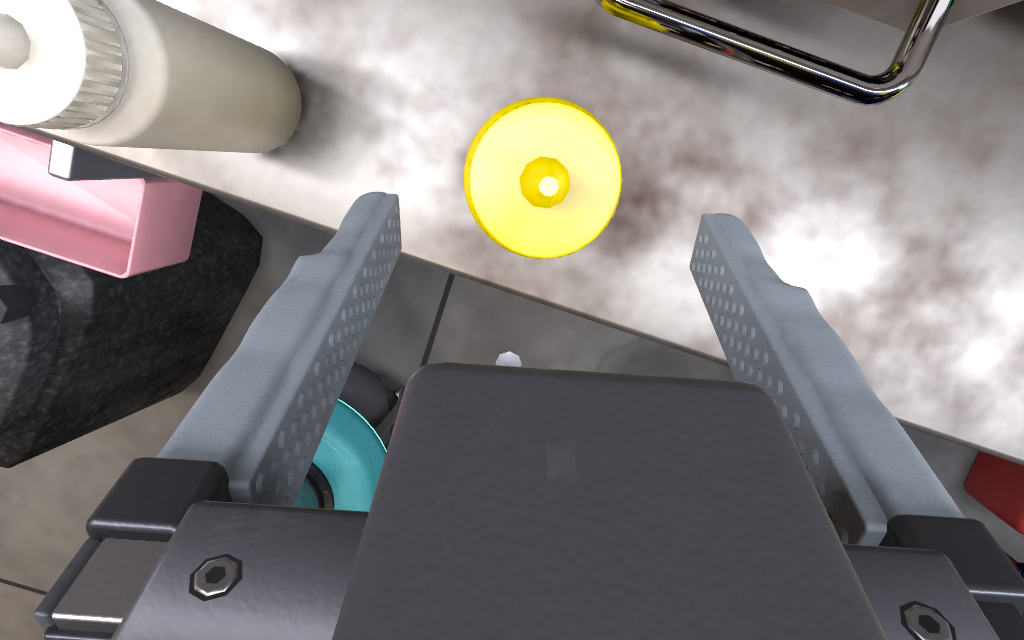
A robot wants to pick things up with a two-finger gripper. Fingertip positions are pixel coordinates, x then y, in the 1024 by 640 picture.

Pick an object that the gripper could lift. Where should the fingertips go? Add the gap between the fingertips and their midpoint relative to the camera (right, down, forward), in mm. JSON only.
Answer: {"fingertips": [[481, 255], [609, 98]], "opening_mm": 70, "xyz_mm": [11, -50, 214]}

